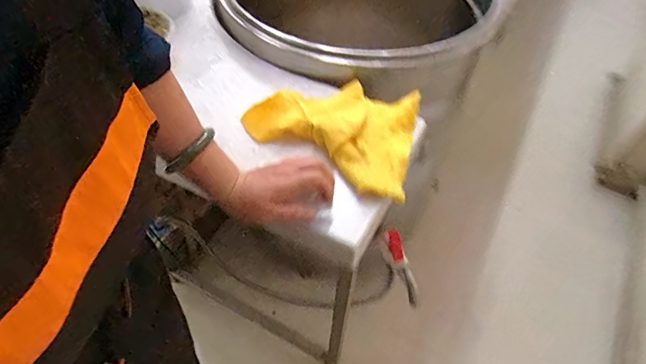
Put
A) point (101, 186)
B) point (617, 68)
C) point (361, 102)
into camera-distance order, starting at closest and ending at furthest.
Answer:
point (101, 186) < point (361, 102) < point (617, 68)

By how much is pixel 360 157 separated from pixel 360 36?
80.1cm

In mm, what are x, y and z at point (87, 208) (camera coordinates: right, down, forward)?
(-129, 15, 241)

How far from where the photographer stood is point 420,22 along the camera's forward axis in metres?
1.101

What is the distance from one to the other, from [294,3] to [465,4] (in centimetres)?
64.7

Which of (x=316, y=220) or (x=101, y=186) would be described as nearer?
(x=101, y=186)

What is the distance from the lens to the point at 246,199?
50.0 cm

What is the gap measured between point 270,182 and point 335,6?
0.988 meters

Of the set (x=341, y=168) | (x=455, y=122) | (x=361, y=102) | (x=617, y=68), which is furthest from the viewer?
(x=617, y=68)

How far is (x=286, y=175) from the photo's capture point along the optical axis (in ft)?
1.684

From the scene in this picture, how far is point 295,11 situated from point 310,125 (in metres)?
0.953

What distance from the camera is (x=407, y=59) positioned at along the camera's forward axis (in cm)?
69.2

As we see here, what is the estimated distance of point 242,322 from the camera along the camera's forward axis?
1.360m

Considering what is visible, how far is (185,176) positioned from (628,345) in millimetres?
1664

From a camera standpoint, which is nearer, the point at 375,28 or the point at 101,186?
the point at 101,186

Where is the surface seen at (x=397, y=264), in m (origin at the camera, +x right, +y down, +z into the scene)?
(0.174, 0.194, 1.031)

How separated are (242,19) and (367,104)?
26.9cm

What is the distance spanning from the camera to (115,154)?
260mm

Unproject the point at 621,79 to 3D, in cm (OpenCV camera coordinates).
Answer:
(116.2, -39.8, 169.7)

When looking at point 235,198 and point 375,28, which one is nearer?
point 235,198

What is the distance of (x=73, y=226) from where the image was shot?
23.2cm

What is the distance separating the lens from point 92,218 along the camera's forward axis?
244 mm

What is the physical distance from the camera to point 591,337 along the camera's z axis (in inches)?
63.40
